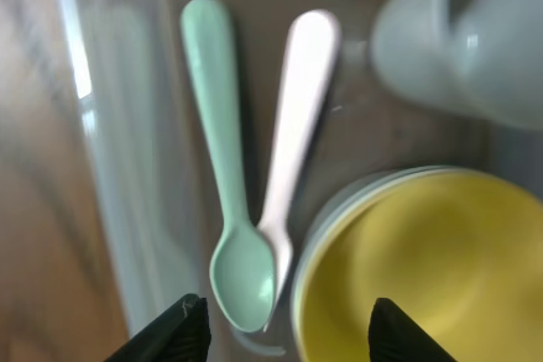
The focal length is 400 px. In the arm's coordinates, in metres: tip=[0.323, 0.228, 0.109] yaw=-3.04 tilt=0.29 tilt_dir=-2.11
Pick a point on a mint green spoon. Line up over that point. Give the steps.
Mint green spoon: at (224, 159)
Spot straight below the gripper: (246, 209)
Gap right in the picture ≈ -0.010 m
Gap up in the picture ≈ 0.025 m
Picture right, in the arm's axes = (cos(yaw), sin(yaw)) = (cos(-3.04), sin(-3.04)) = (-0.995, -0.101)
Picture up, in the arm's axes = (-sin(yaw), cos(yaw)) = (0.101, -0.995)
Move = gap right × picture right + gap up × picture up = -0.010 × (-0.995, -0.101) + 0.025 × (0.101, -0.995) = (0.012, -0.024) m
Target = tip + move = (0.323, 0.228) + (0.012, -0.024) = (0.335, 0.204) m
Length of the move = √(0.012² + (-0.024)²) = 0.027 m
Lined up before moving (within 0.02 m)? 0.027 ≥ 0.02, so no
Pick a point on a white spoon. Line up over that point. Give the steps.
White spoon: at (297, 110)
Spot straight below the gripper: (246, 209)
Gap right in the picture ≈ 0.025 m
Gap up in the picture ≈ 0.049 m
Picture right, in the arm's axes = (cos(yaw), sin(yaw)) = (cos(-3.04), sin(-3.04)) = (-0.995, -0.101)
Picture up, in the arm's axes = (-sin(yaw), cos(yaw)) = (0.101, -0.995)
Move = gap right × picture right + gap up × picture up = 0.025 × (-0.995, -0.101) + 0.049 × (0.101, -0.995) = (-0.020, -0.051) m
Target = tip + move = (0.323, 0.228) + (-0.020, -0.051) = (0.303, 0.177) m
Length of the move = √((-0.020)² + (-0.051)²) = 0.055 m
Lined up before moving (within 0.02 m)? 0.055 ≥ 0.02, so no
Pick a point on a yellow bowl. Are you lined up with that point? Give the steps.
Yellow bowl: at (449, 283)
Spot straight below the gripper: (246, 209)
Gap right in the picture ≈ 0.106 m
Gap up in the picture ≈ -0.042 m
Picture right, in the arm's axes = (cos(yaw), sin(yaw)) = (cos(-3.04), sin(-3.04)) = (-0.995, -0.101)
Picture up, in the arm's axes = (-sin(yaw), cos(yaw)) = (0.101, -0.995)
Move = gap right × picture right + gap up × picture up = 0.106 × (-0.995, -0.101) + (-0.042) × (0.101, -0.995) = (-0.110, 0.031) m
Target = tip + move = (0.323, 0.228) + (-0.110, 0.031) = (0.213, 0.259) m
Length of the move = √((-0.110)² + 0.031²) = 0.114 m
Lined up (within 0.02 m)? 0.114 ≥ 0.02, so no
